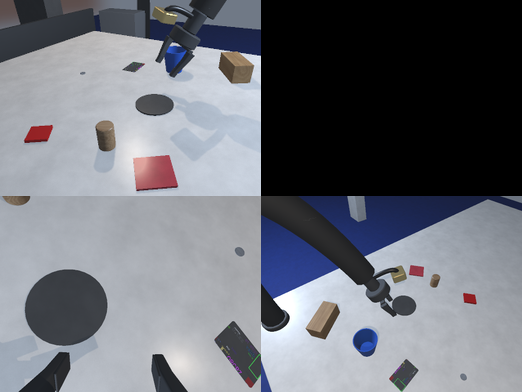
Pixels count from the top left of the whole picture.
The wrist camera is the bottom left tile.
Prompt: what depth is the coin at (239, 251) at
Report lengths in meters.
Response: 0.299 m

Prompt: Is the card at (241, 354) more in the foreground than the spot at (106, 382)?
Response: No

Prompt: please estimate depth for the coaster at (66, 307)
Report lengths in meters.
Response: 0.193 m

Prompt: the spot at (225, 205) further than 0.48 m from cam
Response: No

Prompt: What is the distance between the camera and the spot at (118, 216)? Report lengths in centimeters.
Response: 25.9 cm

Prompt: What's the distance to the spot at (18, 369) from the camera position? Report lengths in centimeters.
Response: 16.5 cm

